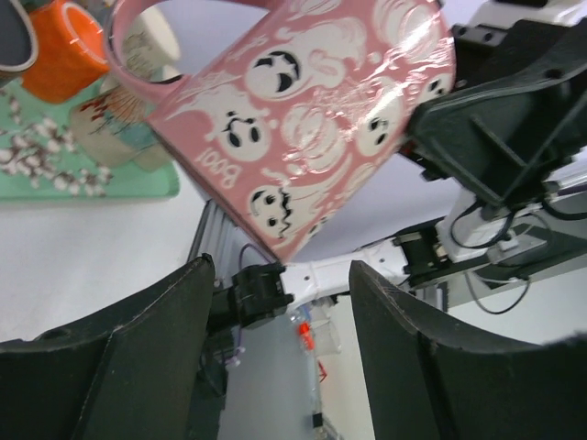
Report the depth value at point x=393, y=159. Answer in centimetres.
Approximately 75.4 cm.

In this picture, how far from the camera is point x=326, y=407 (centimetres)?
About 243.0 cm.

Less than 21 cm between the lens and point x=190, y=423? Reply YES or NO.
NO

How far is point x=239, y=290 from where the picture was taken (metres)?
The camera is 0.534 m from point x=239, y=290.

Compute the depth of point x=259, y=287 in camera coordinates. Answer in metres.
Looks like 0.520 m.

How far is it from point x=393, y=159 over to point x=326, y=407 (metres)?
Close to 2.170 m.

